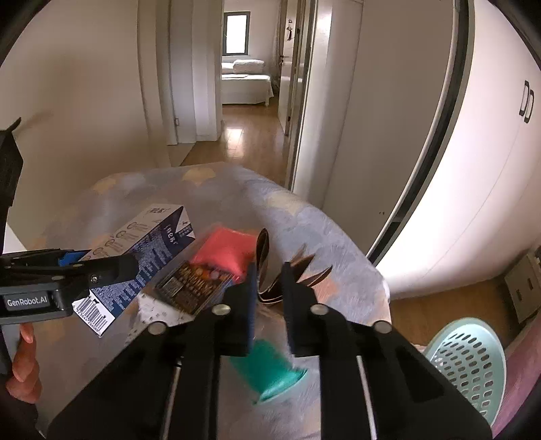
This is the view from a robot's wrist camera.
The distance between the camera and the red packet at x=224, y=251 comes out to 18.7 cm.
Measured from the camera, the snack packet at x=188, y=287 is 17.4 cm away.
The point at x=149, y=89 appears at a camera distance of 75.0 cm.
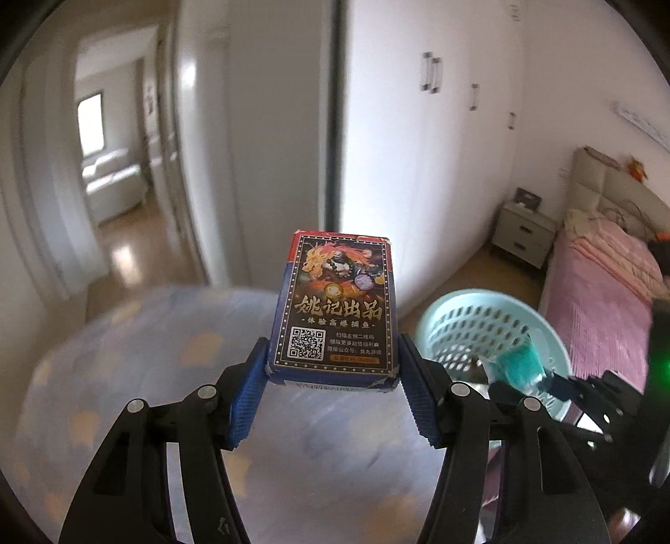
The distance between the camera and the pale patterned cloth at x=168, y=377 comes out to 22.4 cm.
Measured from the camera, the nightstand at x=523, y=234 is 156.7 cm away.
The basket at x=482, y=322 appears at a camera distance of 40.6 cm.
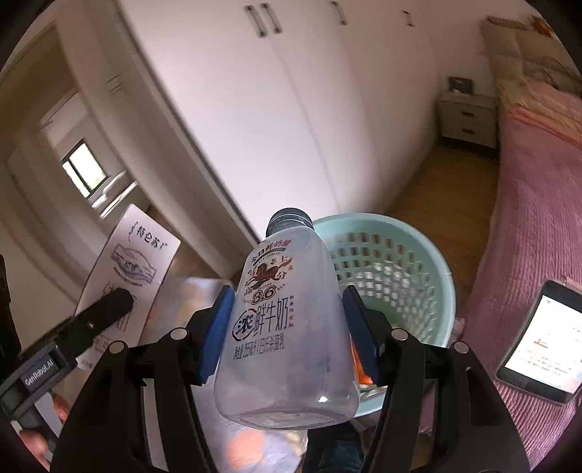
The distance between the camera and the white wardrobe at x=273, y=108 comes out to 56.2 cm.
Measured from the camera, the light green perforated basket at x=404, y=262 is 28.9 cm away.
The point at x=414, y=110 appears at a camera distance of 108.5 cm.
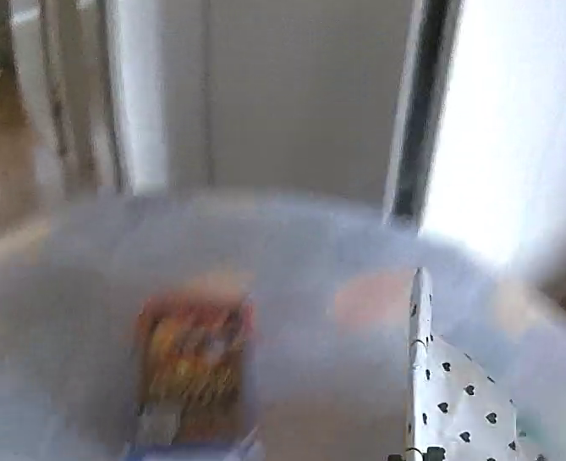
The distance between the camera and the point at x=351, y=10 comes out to 63.6 cm.
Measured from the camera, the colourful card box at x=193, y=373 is 21.6 cm away.
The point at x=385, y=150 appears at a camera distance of 65.8 cm.
